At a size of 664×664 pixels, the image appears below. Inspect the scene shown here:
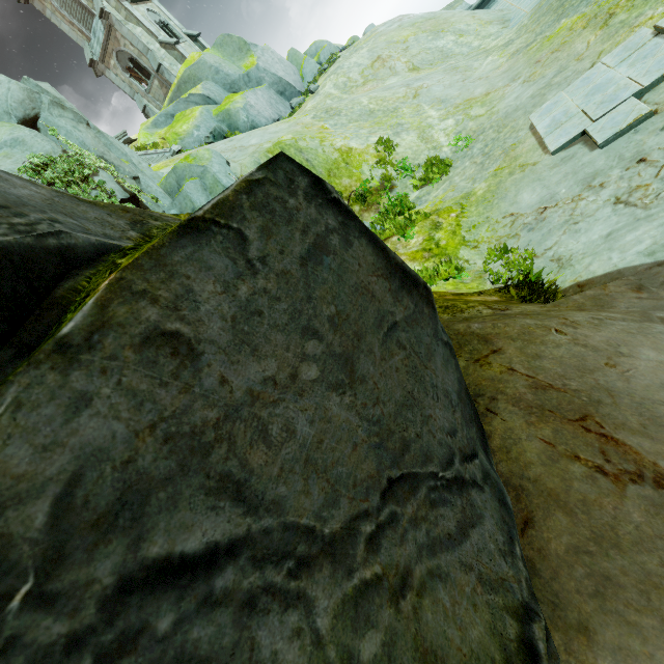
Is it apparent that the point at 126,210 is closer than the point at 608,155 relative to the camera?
Yes

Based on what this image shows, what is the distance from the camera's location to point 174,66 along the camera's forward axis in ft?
93.6

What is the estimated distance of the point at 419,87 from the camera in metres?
14.2

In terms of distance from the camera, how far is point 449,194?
9.42m

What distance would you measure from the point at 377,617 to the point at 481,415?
1.67 metres

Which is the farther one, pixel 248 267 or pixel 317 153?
pixel 317 153

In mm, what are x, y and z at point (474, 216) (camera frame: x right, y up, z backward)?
(3491, 2831, -8125)

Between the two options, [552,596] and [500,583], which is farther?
[552,596]

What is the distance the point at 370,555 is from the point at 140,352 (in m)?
0.93

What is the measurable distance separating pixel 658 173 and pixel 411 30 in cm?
2046

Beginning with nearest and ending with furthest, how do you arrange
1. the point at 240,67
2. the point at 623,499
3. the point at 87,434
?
1. the point at 87,434
2. the point at 623,499
3. the point at 240,67

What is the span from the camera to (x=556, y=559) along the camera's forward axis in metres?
1.83

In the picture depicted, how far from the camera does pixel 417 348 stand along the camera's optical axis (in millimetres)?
1534

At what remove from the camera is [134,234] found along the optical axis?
4.38 ft

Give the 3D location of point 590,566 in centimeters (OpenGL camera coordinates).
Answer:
(139, -126, -178)

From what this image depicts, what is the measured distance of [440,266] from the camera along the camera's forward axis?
6.77 m

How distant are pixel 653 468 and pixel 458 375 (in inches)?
54.9

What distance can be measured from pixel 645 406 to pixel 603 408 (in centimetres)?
32

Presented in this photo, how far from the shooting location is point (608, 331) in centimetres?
293

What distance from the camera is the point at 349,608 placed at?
3.13 ft

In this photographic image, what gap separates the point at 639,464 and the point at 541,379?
703mm

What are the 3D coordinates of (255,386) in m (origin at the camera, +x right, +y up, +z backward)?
(-0.22, -0.16, -0.97)

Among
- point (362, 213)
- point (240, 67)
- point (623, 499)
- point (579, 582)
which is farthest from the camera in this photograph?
point (240, 67)
